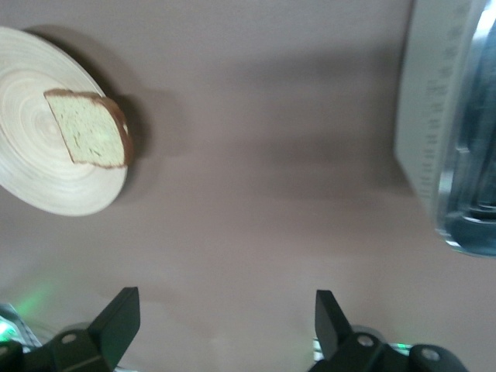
[request] Do we move right or left to line up with the bread slice at 90,119?
[reply] Left.
[request] Vertical misalignment, gripper frame, to the bread slice at 90,119: how much and which way? Give it in m.
[reply] Up by 0.124 meters.
[request] Project the fingertip-to-bread slice at 90,119 vector onto the approach axis: how long is it? Give it in m.
[reply] 0.272 meters.
